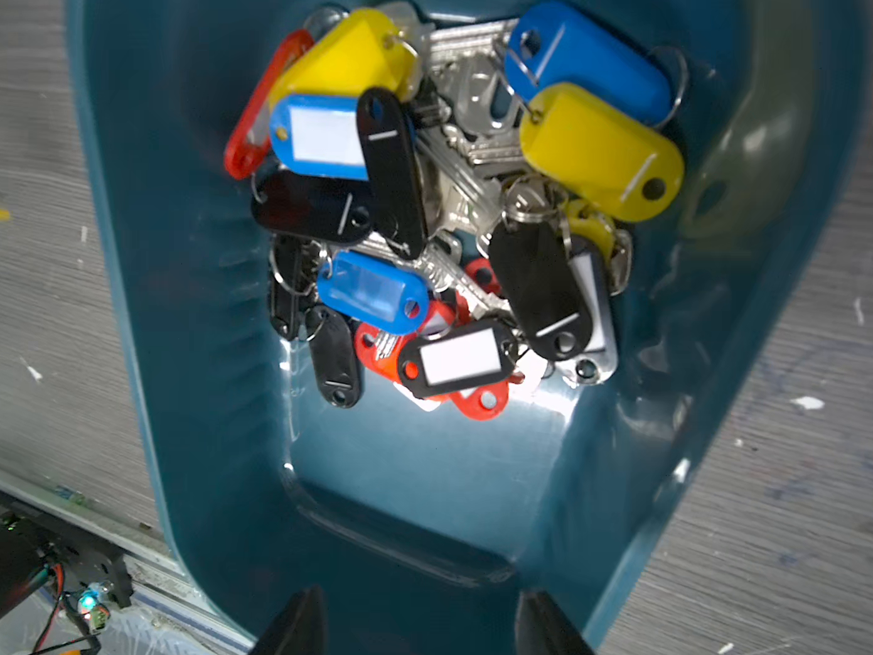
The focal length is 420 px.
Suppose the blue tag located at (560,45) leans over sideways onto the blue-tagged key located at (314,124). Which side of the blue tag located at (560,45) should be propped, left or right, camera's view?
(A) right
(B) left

(B) left

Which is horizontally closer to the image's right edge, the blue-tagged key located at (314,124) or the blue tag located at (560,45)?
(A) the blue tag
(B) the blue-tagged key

(A) the blue tag

